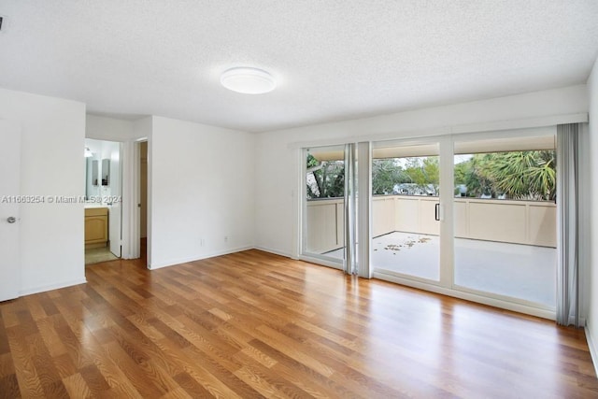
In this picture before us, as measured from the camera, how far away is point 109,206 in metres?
5.76

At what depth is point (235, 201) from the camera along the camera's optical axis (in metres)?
5.91

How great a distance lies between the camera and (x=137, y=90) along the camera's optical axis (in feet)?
10.8

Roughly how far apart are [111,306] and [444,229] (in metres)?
4.21

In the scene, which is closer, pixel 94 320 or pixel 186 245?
pixel 94 320

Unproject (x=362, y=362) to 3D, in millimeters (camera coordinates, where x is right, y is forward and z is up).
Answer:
(505, 2242, -1302)

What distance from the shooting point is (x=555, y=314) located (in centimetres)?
299

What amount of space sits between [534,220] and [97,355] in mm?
4605

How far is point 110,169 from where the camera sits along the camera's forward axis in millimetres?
5617

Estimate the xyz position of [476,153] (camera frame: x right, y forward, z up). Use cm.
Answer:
(225, 355, 58)

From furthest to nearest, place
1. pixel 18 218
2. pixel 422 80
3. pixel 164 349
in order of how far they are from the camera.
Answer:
1. pixel 18 218
2. pixel 422 80
3. pixel 164 349

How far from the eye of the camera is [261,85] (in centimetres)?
275

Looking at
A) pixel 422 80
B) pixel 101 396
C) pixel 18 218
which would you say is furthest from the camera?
pixel 18 218

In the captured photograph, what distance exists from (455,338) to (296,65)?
292 centimetres

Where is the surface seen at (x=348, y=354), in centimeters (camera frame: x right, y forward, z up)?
(41, 234, -130)

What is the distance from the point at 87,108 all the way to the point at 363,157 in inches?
166

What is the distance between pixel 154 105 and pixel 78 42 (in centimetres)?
179

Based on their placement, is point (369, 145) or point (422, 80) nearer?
point (422, 80)

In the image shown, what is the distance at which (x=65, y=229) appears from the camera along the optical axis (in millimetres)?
3832

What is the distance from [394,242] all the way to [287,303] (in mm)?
2272

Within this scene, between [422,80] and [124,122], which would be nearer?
[422,80]

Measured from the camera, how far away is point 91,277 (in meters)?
4.23

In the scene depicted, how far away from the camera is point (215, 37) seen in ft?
6.82
